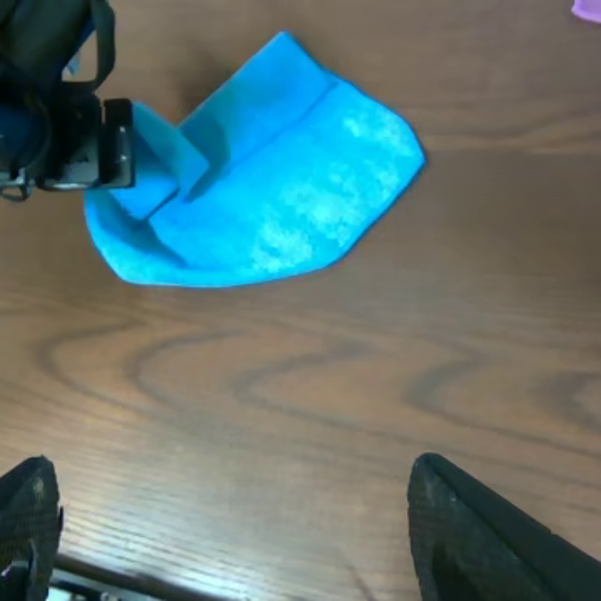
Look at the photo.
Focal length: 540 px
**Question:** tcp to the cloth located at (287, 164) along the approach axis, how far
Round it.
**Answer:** 43 centimeters in the pointing direction.

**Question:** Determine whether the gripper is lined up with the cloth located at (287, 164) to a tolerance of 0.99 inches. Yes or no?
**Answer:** no

